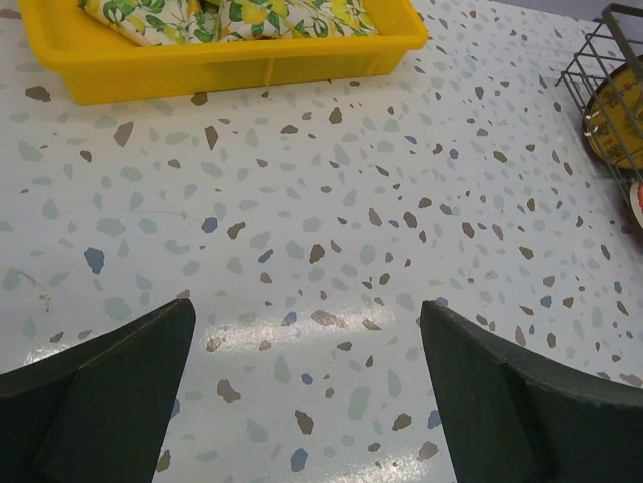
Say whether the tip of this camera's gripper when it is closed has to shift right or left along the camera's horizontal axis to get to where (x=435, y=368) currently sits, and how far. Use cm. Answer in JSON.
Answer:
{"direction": "right", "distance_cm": 4.3}

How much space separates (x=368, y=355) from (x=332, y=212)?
13.4 cm

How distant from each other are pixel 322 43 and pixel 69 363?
14.12 inches

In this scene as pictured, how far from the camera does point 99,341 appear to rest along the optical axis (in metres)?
0.100

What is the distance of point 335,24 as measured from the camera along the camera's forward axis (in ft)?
1.288

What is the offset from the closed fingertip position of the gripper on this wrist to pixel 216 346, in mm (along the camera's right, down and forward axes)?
(-76, 52, 147)

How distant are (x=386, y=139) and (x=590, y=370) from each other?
324mm

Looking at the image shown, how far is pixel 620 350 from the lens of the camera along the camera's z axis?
42.5cm

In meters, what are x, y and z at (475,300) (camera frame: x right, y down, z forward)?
(0.147, 0.055, 0.389)

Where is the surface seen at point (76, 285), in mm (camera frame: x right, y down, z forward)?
(-182, 29, 280)

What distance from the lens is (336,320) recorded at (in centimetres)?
33.4

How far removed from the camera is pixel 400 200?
15.99 inches

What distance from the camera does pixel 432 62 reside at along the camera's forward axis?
51.3cm

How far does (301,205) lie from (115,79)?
18.6 centimetres

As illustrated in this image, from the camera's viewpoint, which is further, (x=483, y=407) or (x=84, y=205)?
(x=84, y=205)

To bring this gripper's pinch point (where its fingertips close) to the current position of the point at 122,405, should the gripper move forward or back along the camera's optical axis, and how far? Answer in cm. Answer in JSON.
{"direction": "back", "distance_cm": 5.2}

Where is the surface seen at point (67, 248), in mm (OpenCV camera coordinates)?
(-193, 2, 288)

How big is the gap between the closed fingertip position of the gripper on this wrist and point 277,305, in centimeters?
17.9

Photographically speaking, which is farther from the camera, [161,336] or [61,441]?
[161,336]

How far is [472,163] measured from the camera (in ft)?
1.518

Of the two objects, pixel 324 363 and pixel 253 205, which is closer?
pixel 324 363

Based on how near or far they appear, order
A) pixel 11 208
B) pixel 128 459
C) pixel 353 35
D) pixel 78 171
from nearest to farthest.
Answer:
pixel 128 459
pixel 11 208
pixel 78 171
pixel 353 35

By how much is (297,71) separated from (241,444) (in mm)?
344

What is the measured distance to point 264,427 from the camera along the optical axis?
0.285m

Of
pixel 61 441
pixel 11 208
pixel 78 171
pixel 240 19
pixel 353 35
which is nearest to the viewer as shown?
pixel 61 441

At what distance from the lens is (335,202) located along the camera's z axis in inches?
14.91

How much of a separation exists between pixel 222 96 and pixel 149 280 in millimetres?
196
